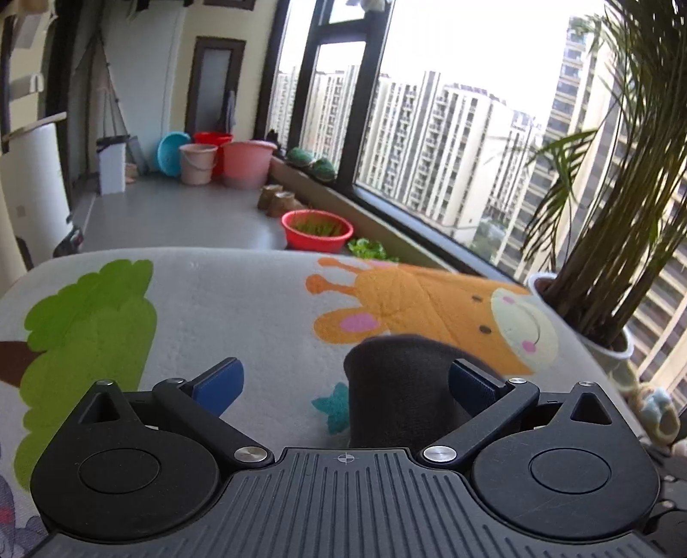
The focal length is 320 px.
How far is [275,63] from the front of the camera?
7.207 ft

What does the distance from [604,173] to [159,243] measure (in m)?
1.716

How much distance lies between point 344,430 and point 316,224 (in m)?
1.467

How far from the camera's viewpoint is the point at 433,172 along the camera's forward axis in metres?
1.401

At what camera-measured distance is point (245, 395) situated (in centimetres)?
20.4

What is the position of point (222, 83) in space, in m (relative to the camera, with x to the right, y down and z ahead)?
(-1.035, -1.707, 2.176)

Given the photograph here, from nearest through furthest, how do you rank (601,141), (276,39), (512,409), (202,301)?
1. (512,409)
2. (202,301)
3. (601,141)
4. (276,39)

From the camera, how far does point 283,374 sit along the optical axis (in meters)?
0.228

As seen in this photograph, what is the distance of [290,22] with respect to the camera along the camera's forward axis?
2.011 meters

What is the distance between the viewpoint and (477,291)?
0.381 meters

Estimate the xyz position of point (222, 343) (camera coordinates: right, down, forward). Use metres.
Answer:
(-0.096, 0.046, 0.236)

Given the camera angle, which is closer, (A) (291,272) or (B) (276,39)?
(A) (291,272)

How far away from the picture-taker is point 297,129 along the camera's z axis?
6.937ft

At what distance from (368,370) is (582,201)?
0.763 m

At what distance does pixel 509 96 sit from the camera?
1.012 metres

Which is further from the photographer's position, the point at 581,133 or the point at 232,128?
the point at 232,128

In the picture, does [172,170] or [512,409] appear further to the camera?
[172,170]

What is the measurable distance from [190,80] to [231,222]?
150.9 centimetres

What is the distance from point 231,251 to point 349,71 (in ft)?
5.965

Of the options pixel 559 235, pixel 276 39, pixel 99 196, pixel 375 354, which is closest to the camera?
pixel 375 354

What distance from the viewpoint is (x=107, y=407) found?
2.82 inches

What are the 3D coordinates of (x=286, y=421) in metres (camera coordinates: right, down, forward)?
(-0.038, 0.090, 0.195)

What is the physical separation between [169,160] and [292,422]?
2538mm
